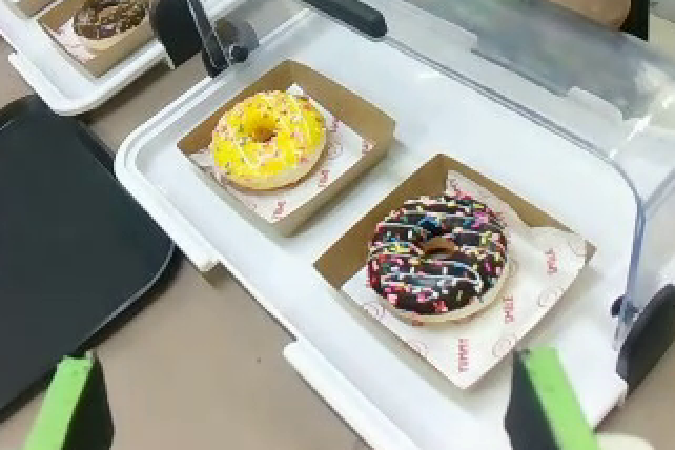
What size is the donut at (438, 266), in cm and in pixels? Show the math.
Physical size ≈ 9.0 cm
Opposite edges: (369, 257), (507, 257)
Apparent size = 507 - 369 = 138 px
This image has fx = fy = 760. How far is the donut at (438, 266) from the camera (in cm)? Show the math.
Depth = focal length × physical size / apparent size = 760 × 9.0 / 138 = 49.6 cm
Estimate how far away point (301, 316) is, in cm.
51.3
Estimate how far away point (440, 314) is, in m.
0.458
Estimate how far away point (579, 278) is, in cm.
46.6
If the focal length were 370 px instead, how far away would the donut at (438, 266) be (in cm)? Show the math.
Depth = focal length × physical size / apparent size = 370 × 9.0 / 138 = 24.1 cm
